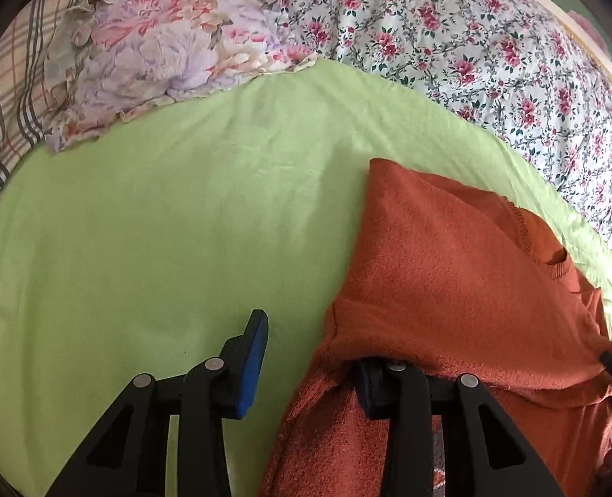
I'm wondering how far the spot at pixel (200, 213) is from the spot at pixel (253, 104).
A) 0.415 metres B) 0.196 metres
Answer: B
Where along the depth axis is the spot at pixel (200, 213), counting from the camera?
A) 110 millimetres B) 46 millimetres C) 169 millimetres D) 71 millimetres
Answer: C
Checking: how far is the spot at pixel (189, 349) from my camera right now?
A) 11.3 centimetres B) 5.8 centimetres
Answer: A
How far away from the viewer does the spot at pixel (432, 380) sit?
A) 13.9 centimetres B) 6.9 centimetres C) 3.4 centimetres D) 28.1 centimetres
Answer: B
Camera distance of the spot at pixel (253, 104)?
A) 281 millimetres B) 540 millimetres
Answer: A
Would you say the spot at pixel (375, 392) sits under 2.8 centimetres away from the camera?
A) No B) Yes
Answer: A
